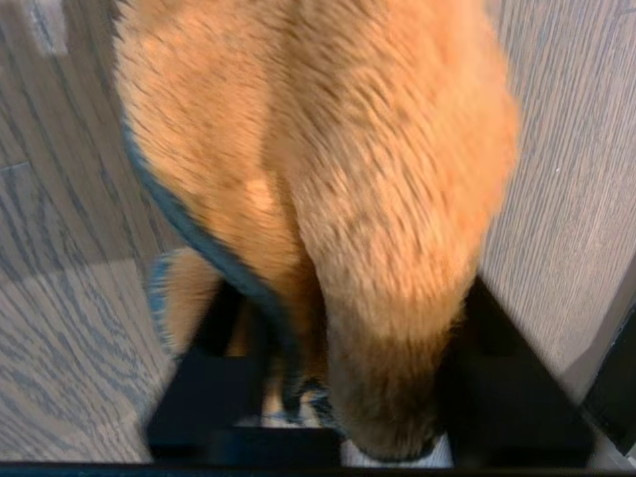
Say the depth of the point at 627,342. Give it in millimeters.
The depth is 389 mm.
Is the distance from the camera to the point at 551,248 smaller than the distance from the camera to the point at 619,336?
Yes.
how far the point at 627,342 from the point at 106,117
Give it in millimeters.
That's roughly 452 mm.
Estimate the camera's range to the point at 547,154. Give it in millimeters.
The depth is 226 mm.
